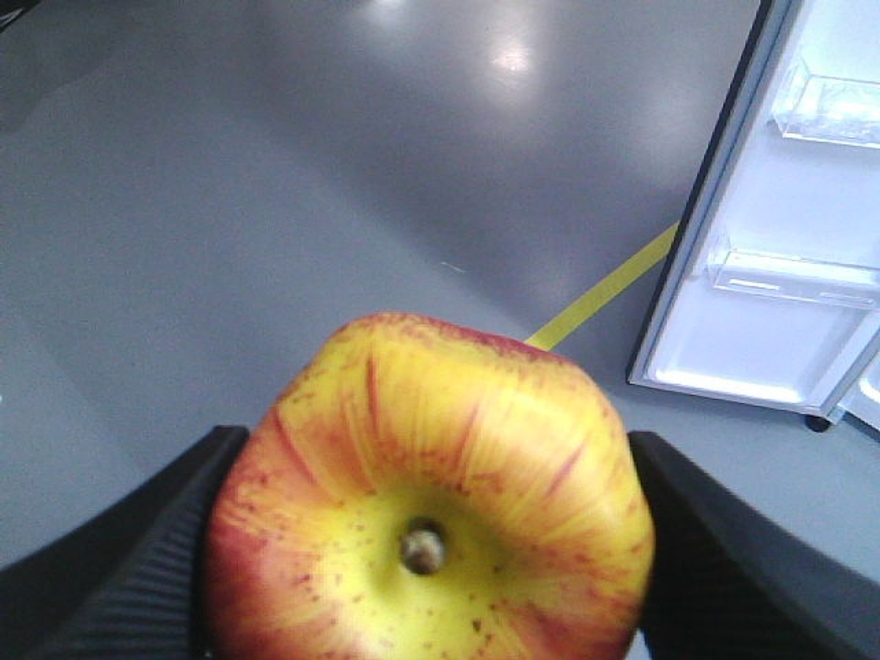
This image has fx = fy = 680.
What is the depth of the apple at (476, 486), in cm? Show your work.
Actual size ≈ 6.0 cm
Edges: (223, 486), (638, 486)
Size in the image = 638 - 223 = 415 px
Distance = focal length × actual size / size in the image = 680 × 6.0 / 415 = 9.8 cm
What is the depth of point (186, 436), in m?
1.324
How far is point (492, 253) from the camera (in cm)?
171.3
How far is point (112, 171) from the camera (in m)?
1.911
